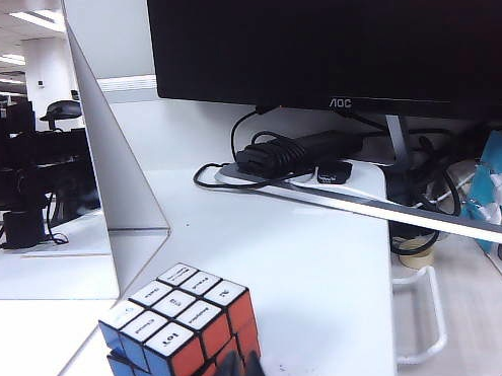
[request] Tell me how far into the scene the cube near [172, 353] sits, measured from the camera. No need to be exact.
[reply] About 21 cm
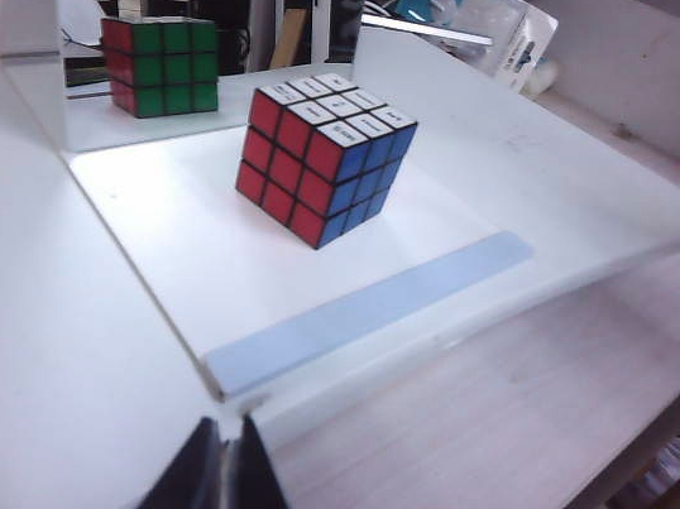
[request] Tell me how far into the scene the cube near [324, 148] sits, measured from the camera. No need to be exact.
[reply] About 25 cm
